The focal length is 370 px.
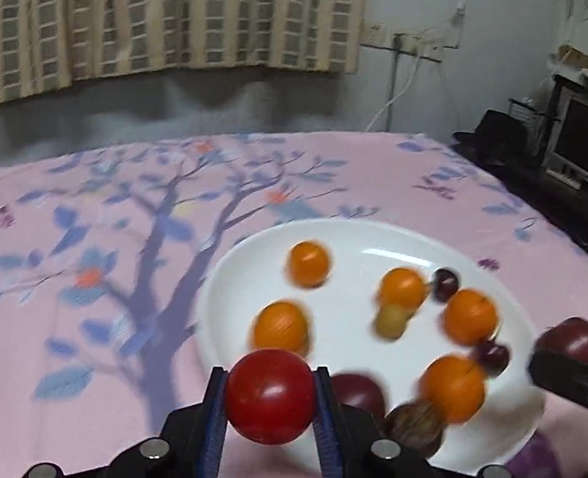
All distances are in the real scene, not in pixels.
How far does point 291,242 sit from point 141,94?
82.3 cm

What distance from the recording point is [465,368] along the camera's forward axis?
0.198 m

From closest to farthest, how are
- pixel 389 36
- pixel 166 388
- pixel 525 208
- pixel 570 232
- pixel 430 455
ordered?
pixel 430 455 → pixel 166 388 → pixel 525 208 → pixel 570 232 → pixel 389 36

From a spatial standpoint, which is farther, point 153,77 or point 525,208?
point 153,77

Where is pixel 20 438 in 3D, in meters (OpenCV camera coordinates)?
(-0.163, 0.114, 0.153)

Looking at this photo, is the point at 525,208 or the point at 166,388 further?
the point at 525,208

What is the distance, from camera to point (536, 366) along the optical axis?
0.126 meters

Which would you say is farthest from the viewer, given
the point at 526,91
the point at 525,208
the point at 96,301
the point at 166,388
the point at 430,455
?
the point at 526,91

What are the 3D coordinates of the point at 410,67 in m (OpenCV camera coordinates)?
(0.404, -0.596, 1.142)

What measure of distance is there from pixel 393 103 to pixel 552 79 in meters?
0.804

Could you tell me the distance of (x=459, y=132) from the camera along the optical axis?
1.275 metres

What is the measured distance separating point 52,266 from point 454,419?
349mm

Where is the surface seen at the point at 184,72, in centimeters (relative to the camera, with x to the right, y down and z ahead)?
(-29.1, -47.0, 92.6)

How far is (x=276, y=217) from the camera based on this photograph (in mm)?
402

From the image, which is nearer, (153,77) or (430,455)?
(430,455)

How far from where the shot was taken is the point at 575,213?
2.878ft

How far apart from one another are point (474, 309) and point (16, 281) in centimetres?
38.7

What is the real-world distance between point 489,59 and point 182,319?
4.899ft

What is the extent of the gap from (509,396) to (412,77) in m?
1.189

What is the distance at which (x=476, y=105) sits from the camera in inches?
50.51

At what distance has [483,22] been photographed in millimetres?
1115

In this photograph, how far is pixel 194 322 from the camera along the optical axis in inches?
10.09

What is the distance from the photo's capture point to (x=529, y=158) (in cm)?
113.3
